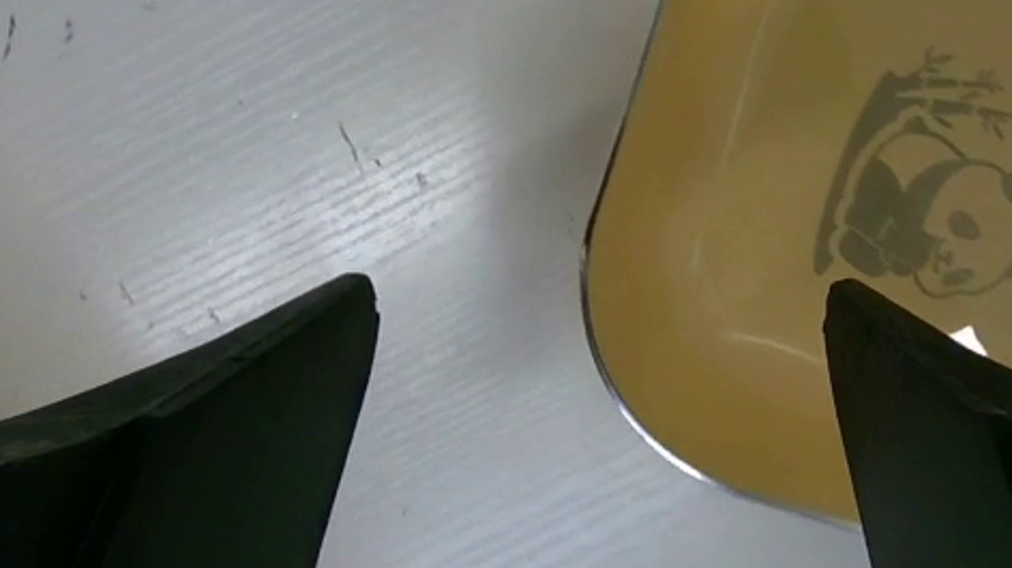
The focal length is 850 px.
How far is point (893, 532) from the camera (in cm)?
11.2
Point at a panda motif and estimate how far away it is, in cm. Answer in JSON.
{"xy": [918, 211], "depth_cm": 19.9}
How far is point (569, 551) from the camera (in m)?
0.218
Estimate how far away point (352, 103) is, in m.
0.199
